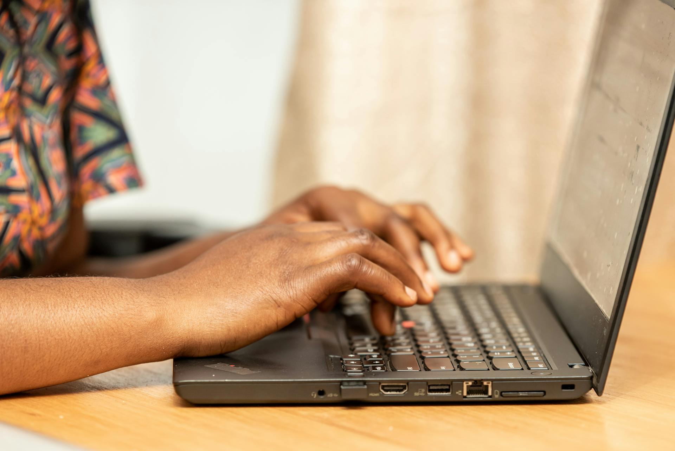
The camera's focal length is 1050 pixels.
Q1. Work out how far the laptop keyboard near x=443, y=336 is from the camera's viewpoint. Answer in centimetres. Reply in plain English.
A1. 61.2 centimetres, roughly.

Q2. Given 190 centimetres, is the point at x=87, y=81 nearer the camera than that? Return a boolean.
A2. true

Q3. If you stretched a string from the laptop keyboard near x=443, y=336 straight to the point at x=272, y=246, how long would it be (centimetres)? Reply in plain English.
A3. It's about 11.5 centimetres.

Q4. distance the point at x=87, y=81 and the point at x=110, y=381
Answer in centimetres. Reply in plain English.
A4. About 27.5 centimetres, straight-line.

